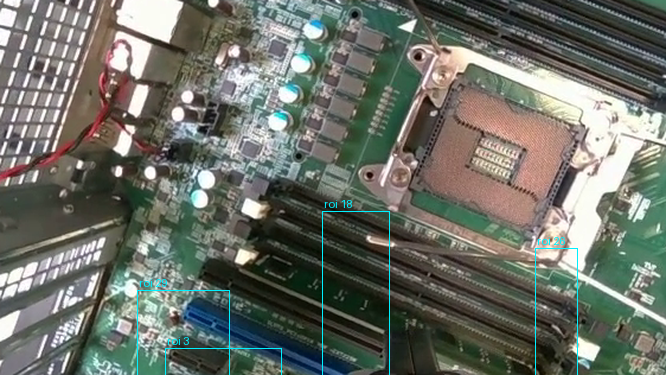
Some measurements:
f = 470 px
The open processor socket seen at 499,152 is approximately 8.7 cm in width.
